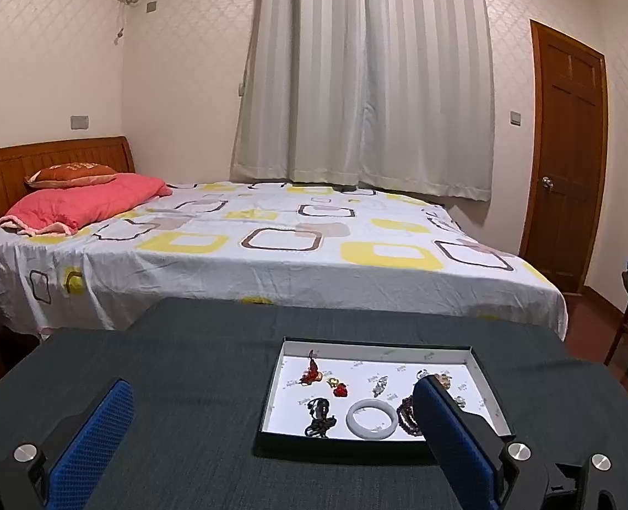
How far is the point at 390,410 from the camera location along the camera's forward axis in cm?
42.2

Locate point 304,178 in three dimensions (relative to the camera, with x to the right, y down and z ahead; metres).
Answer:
(-0.050, -0.476, 2.075)

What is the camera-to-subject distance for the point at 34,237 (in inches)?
35.66

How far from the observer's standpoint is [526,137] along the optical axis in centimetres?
197.1

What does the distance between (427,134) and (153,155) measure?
184.2 cm

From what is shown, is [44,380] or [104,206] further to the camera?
[104,206]

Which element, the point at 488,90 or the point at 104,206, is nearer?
the point at 104,206

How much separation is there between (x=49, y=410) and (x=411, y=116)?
2.139 m

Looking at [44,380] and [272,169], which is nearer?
[44,380]

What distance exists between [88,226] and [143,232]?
1.071 ft

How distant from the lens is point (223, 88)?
6.625 ft

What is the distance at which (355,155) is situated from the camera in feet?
6.636

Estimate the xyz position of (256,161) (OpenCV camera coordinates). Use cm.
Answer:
(-35.2, -59.8, 207.6)

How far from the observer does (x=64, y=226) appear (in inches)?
38.75

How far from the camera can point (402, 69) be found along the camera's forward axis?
183.8 centimetres

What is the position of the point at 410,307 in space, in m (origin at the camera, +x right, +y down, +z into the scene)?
(0.228, 0.119, 0.769)

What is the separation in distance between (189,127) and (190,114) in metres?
0.095

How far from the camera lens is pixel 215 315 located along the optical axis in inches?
27.06

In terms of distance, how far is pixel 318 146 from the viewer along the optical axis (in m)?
2.016

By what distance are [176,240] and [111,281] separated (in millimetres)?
226

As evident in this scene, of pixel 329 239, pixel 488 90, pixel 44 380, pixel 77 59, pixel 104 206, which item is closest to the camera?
pixel 44 380

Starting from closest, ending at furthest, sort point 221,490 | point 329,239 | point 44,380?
point 221,490 < point 44,380 < point 329,239

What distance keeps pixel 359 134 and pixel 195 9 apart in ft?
4.832
